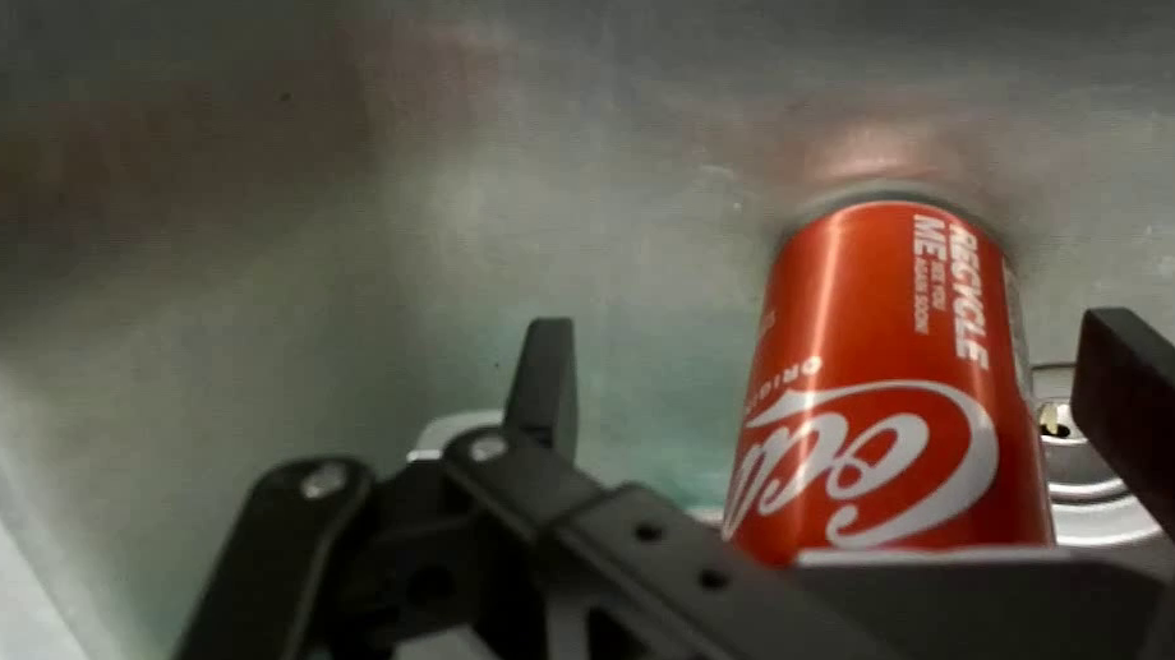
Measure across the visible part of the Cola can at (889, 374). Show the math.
Physical size: about 5.2 cm
Edge pixels: (749, 387), (1024, 363)
Size in pixels = sqrt((1024 - 749)^2 + (387 - 363)^2) = 276 px
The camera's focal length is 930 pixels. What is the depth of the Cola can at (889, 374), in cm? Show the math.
Depth = focal length * physical size / size in pixels = 930 * 5.2 / 276 = 17.5 cm
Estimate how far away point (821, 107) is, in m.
0.197
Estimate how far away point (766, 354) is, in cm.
18.9
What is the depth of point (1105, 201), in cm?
19.7
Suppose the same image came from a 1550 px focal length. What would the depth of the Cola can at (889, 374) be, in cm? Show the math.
Depth = focal length * physical size / size in pixels = 1550 * 5.2 / 276 = 29.2 cm
